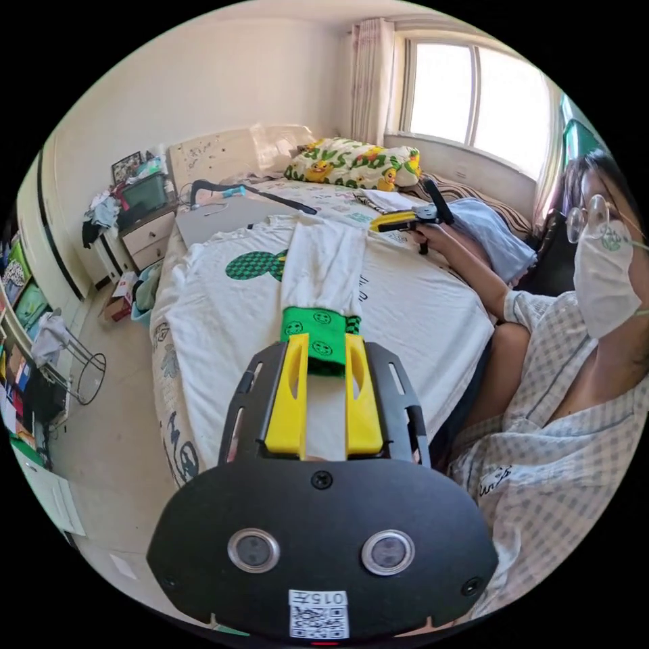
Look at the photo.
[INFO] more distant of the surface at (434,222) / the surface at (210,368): the surface at (434,222)
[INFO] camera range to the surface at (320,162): 1277 millimeters
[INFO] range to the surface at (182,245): 618 millimeters
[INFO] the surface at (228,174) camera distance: 1510 millimeters
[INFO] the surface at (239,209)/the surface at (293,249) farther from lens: the surface at (239,209)
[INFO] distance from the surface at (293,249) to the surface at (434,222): 420 millimeters
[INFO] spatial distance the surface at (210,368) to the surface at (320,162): 1854 millimeters
